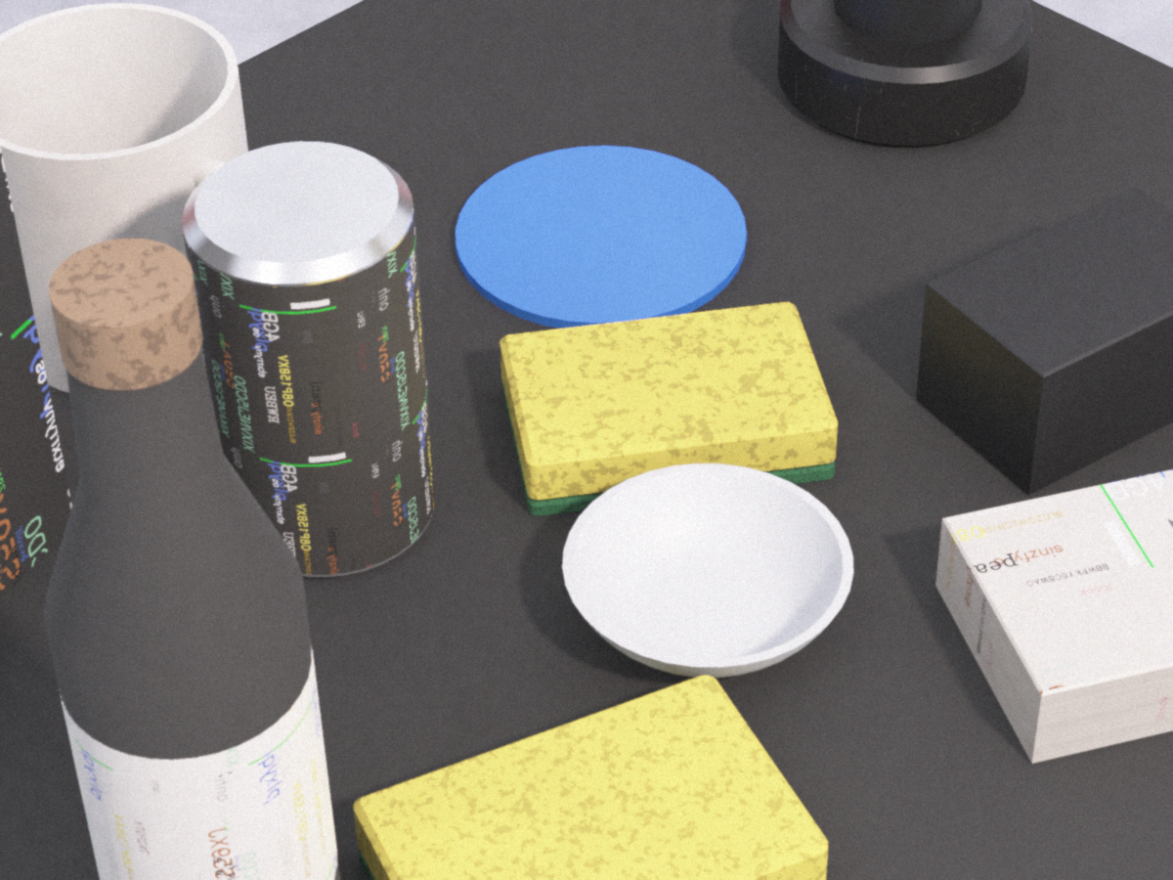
Question: Estimate the distance from the camera to the spot at (x=918, y=396).
Answer: The range from the camera to the spot at (x=918, y=396) is 87.5 cm.

Question: What's the distance to the box at pixel (x=1056, y=342) from the camera position?
Answer: The camera is separated from the box at pixel (x=1056, y=342) by 82.0 cm.

Question: Which is at a greater distance from the camera, the bottle at pixel (x=176, y=602) or the can at pixel (x=317, y=347)?
Answer: Seen from the camera, of the bottle at pixel (x=176, y=602) and the can at pixel (x=317, y=347) the further one is the can.

Question: How much extra distance from the camera does the bowl at pixel (x=708, y=568) have compared with the spot at (x=238, y=745)?
Answer: The depth of the bowl at pixel (x=708, y=568) exceeds that of the spot at (x=238, y=745) by 19.9 cm.

Question: Looking at this photo, what's the depth of the spot at (x=1050, y=1)?
Answer: From where the picture was taken, the spot at (x=1050, y=1) is about 250.6 cm away.

